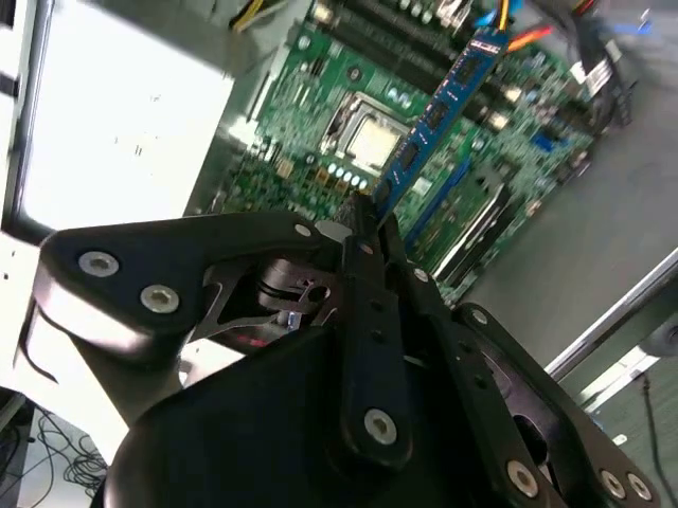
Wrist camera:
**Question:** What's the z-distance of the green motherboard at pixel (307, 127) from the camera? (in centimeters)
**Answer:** About 33.3 cm from the camera.

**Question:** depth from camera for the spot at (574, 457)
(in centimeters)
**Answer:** 8.7 cm from the camera.

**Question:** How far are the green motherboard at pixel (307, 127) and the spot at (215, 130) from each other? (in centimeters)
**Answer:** Straight line: 14.7 cm.

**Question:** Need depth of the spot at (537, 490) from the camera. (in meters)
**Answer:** Somewhere near 0.066 m.

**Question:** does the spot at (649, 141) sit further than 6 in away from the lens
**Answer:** yes

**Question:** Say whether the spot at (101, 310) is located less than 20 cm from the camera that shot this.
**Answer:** yes

